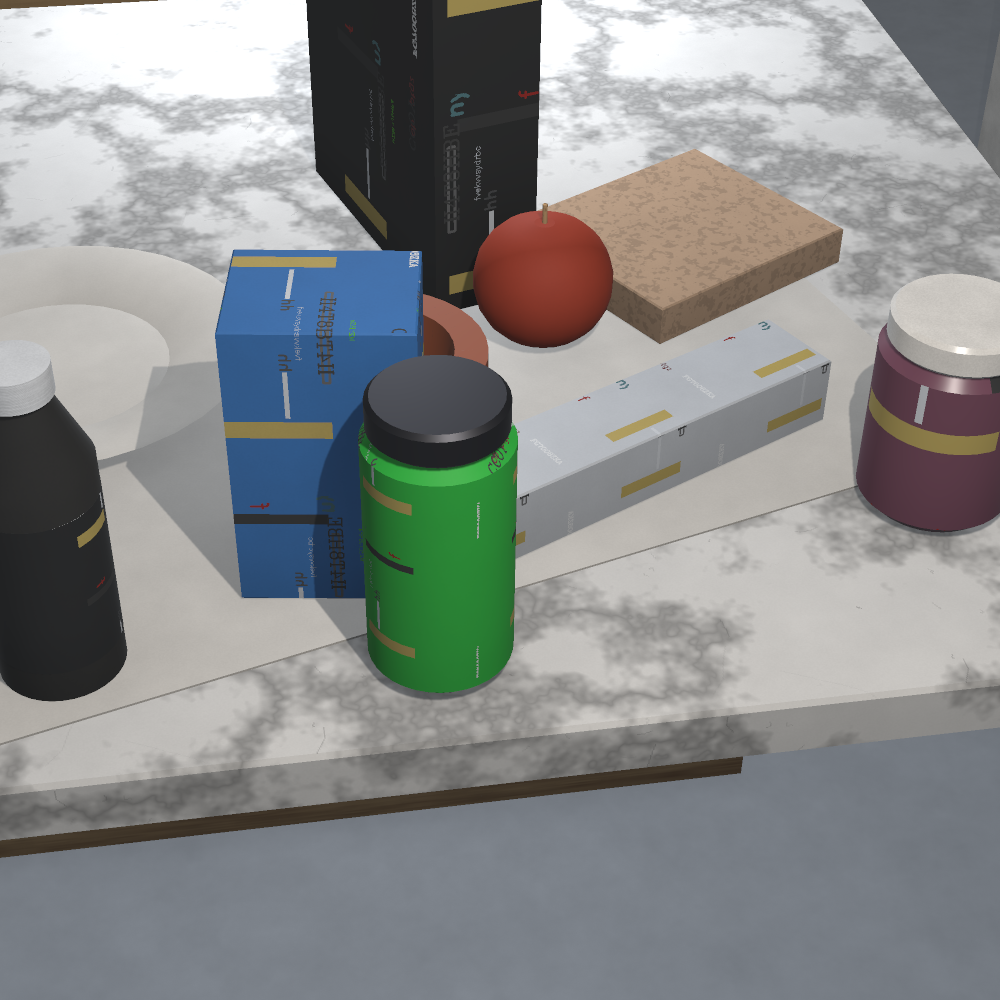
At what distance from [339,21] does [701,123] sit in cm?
26.6

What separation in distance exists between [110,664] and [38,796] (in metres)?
0.06

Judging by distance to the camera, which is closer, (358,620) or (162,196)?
(358,620)

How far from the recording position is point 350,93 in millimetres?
983

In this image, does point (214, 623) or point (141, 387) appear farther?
point (141, 387)

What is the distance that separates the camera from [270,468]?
28.94 inches

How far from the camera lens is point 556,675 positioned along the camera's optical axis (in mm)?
746

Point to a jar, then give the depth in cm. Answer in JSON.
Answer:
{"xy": [936, 406], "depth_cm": 77.2}

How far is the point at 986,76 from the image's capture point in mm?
3145

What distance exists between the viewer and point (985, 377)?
764 millimetres

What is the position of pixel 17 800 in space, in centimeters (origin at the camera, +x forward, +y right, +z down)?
(69.7, -18.4, 11.5)

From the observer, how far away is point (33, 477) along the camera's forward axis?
0.67 m

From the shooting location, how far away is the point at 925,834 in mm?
1804

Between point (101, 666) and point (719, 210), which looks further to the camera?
point (719, 210)

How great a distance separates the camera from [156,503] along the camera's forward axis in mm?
829

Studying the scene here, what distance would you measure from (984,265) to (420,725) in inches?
18.20

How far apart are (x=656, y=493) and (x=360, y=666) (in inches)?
6.74

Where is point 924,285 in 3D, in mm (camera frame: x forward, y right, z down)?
(794, 184, -93)
